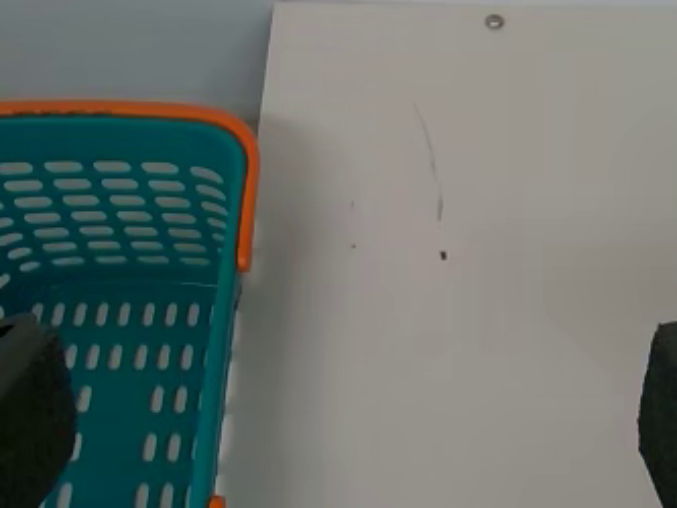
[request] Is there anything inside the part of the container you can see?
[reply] No, the part I can see looks empty.
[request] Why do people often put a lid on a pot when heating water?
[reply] A lid keeps the heat in, so the water boils faster.
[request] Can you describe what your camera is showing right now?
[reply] I see a teal plastic basket with an orange handle on the left, beside a pale, mostly bare surface with a few dark marks, and dark gripper fingers at both edges.
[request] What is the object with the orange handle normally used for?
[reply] It is normally used for holding and carrying things, such as shopping.
[request] Which of these two is further from the camera: the basket near column 249, row 200, point column 293, row 15?
[reply] Point column 293, row 15.
